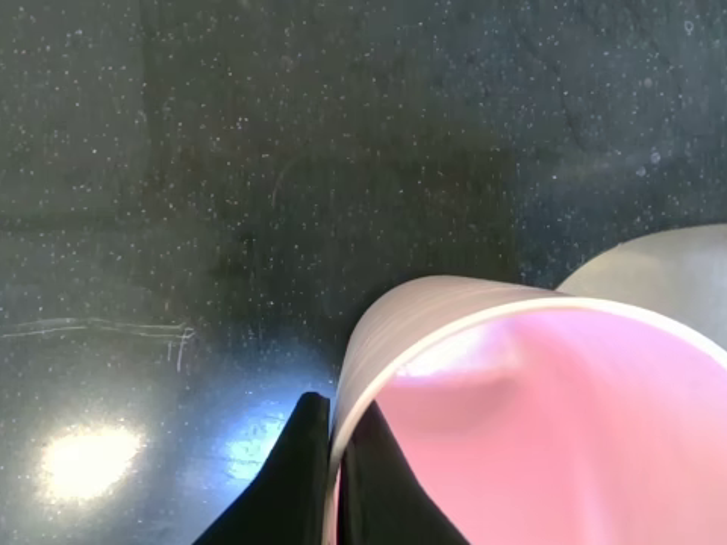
The distance of the spot at (638,264) from the pink cup seen at (564,424) is about 0.07 meters.
Comparing the spot at (527,105) and the spot at (23,255), the smaller distance from the camera belongs to the spot at (23,255).
In the real scene, the spot at (141,353) and the spot at (23,255) are separated by 0.04 meters, point to point.
Between the spot at (638,264) and the pink cup seen at (564,424), the one closer to the camera is the pink cup seen at (564,424).
Of the spot at (603,46) and the spot at (561,374), the camera is farther from the spot at (603,46).
Measured from the camera, the spot at (296,77) is 0.15 meters away.
Seen from the camera, the spot at (141,353) lies at a depth of 0.14 meters.
